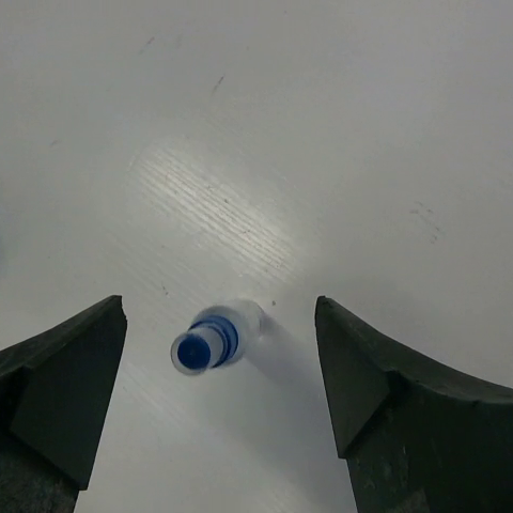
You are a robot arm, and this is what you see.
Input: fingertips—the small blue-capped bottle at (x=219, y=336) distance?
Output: 31 mm
